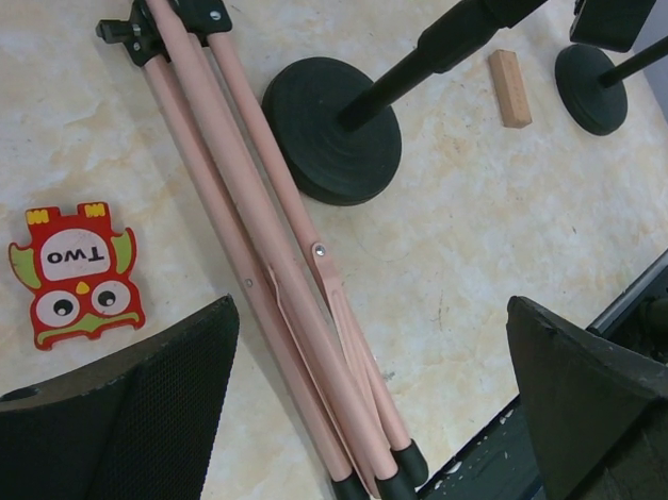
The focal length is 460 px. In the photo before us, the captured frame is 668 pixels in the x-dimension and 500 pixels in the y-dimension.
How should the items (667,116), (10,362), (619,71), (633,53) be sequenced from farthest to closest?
1. (667,116)
2. (633,53)
3. (619,71)
4. (10,362)

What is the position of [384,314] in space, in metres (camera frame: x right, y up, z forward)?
(0.037, -0.047, 0.331)

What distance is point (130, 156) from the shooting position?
0.281m

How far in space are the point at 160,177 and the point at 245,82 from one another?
0.077 meters

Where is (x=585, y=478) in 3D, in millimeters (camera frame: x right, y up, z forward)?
(52, -48, 91)

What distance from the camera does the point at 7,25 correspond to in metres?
0.269

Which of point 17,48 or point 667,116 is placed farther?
point 667,116

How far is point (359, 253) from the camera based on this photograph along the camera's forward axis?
1.093ft

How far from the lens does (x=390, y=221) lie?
35.1cm

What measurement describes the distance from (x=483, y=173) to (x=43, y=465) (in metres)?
0.395

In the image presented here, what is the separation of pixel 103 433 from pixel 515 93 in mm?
447

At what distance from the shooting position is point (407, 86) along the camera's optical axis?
10.40 inches

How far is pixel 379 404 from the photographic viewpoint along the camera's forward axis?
0.911 feet

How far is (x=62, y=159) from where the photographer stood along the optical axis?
0.872 ft

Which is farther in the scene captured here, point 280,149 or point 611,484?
point 280,149

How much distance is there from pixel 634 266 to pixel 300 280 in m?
0.412

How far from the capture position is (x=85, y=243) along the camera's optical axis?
0.805 ft

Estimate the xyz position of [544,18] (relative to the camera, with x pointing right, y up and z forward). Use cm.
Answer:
(24.1, 26.5, 50.2)

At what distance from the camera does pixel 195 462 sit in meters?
0.116

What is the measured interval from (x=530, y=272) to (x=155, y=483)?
1.234 ft

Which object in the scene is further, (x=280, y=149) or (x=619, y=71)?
(x=619, y=71)

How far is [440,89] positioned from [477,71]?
0.059 m

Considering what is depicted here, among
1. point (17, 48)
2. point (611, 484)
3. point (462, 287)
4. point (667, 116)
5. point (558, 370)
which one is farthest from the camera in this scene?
point (667, 116)
